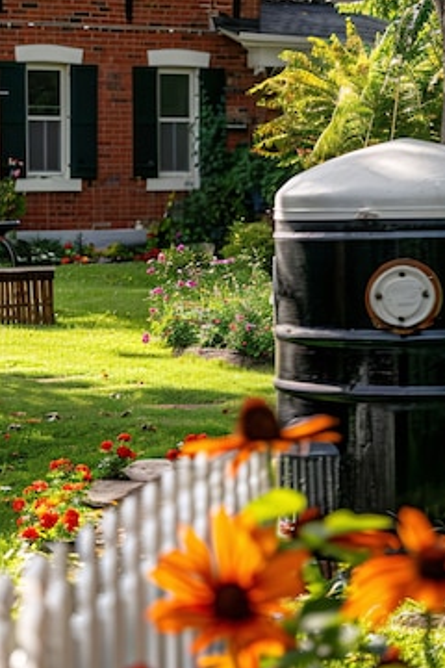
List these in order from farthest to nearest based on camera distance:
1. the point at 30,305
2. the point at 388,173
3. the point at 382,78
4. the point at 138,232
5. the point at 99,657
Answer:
the point at 138,232, the point at 382,78, the point at 30,305, the point at 388,173, the point at 99,657

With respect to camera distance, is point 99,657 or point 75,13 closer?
point 99,657

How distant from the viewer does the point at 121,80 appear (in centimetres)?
2175

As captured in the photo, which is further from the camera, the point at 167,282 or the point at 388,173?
the point at 167,282

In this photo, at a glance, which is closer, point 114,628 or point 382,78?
point 114,628

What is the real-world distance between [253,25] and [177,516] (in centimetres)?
1906

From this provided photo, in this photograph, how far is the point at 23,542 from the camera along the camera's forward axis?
6.35 meters

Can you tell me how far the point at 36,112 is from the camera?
21.5 m

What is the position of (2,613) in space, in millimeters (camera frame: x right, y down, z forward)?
(-345, 439, 2593)

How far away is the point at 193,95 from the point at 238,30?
1.06 m

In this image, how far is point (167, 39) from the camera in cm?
2207

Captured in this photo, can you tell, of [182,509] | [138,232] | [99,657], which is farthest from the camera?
[138,232]

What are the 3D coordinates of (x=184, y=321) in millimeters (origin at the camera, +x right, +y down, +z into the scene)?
(-307, -98, 13326)

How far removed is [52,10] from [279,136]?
364 centimetres

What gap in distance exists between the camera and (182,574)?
6.80 ft

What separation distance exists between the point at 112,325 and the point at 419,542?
12.5 m

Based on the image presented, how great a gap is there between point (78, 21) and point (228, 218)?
3.29 metres

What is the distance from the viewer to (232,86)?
22.5 m

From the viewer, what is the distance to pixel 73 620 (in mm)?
2896

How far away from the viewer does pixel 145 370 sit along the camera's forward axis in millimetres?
11904

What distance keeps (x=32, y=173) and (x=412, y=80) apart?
531 cm

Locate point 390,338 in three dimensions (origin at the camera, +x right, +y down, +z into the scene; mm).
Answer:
(629, 17, 6205)

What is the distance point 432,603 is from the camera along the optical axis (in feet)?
6.90
